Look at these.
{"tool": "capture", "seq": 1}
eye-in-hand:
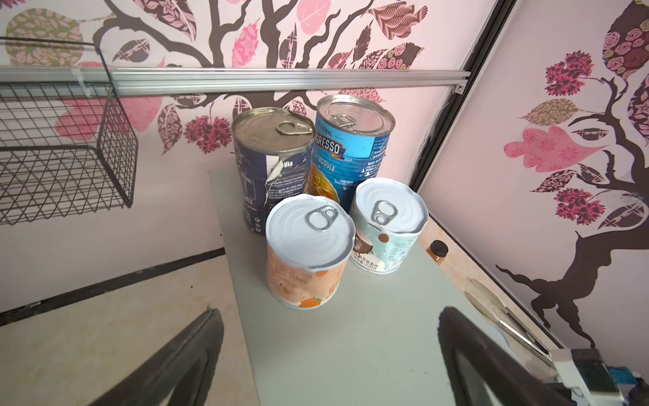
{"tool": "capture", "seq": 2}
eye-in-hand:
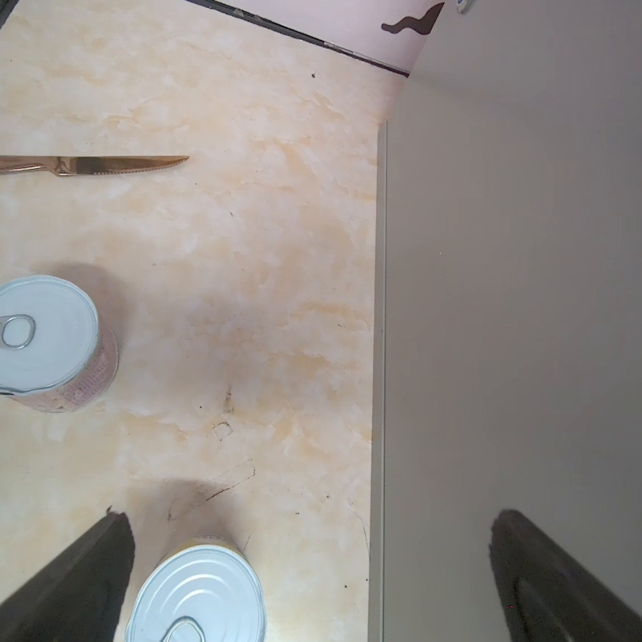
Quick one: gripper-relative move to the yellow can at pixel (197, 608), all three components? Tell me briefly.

Approximately 6.0 centimeters to the left, 13.9 centimeters down and 6.0 centimeters forward.

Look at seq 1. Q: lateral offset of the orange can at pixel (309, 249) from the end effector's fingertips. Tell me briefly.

My estimate is 1.2 centimeters to the left.

